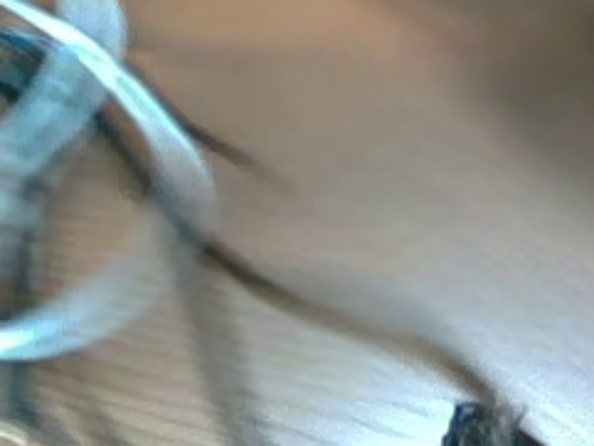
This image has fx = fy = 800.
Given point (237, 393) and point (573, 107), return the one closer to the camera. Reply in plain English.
In the comparison between point (237, 393) and point (573, 107), the closer to the camera is point (573, 107).
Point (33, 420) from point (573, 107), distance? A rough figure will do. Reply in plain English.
Point (33, 420) and point (573, 107) sit about 17 cm from each other.
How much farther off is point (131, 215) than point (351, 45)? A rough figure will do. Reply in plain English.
From the camera, point (131, 215) is more distant than point (351, 45) by 3 cm.
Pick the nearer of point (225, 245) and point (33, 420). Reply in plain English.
Point (225, 245) and point (33, 420) differ in depth, and the closer of them is point (225, 245).
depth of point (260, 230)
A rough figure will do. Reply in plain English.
Measured from the camera, point (260, 230) is 20 cm away.
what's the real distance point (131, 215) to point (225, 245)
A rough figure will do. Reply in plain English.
The distance from point (131, 215) to point (225, 245) is 3 cm.
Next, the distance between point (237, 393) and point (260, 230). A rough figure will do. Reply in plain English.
The estimated distance from point (260, 230) to point (237, 393) is 4 cm.
